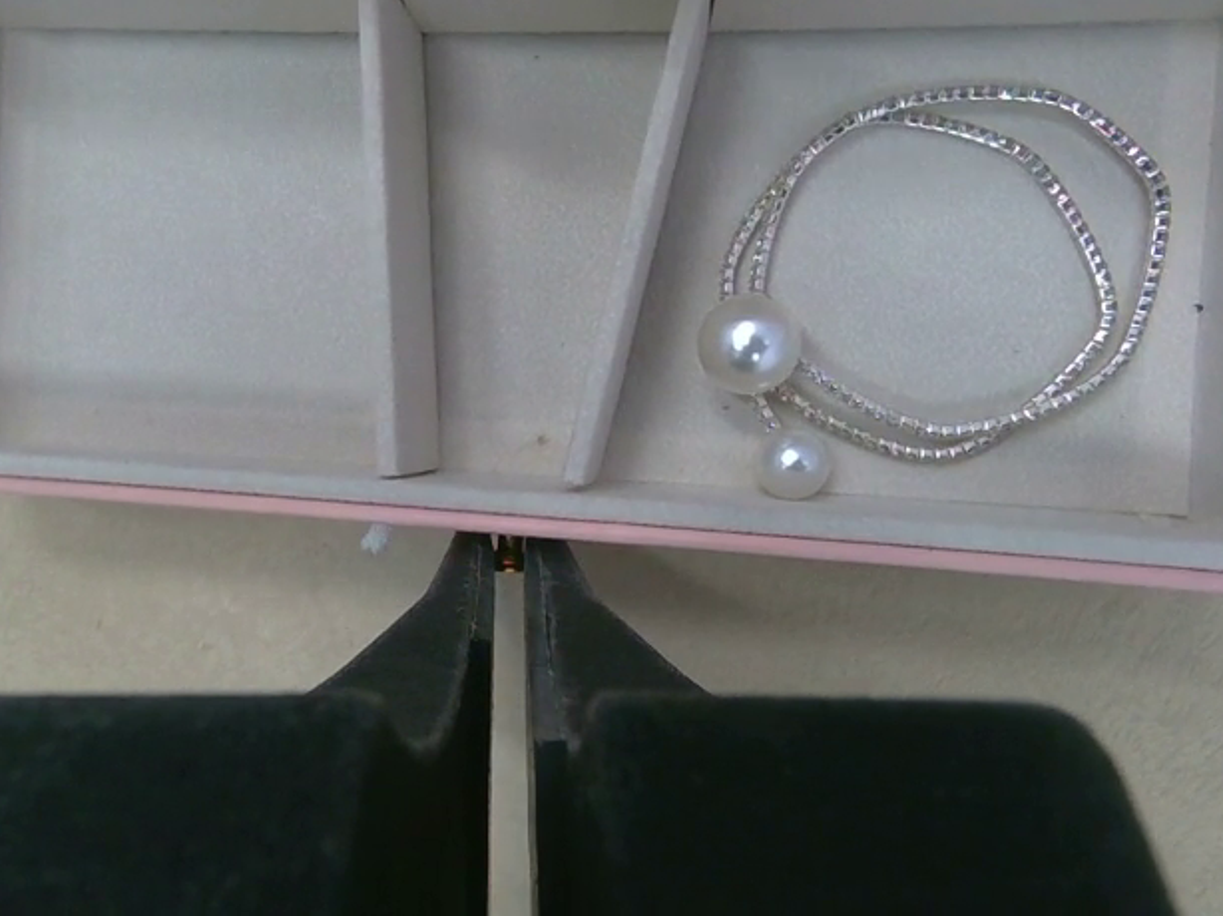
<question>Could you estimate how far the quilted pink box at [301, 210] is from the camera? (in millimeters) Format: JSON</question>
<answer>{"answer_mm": 163}</answer>
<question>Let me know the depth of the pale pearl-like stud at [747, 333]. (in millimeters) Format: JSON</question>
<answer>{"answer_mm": 135}</answer>
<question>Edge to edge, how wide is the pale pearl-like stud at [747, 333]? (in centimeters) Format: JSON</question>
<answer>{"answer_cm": 1.6}</answer>
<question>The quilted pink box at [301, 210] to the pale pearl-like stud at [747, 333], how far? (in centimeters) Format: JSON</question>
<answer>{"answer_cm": 8.6}</answer>
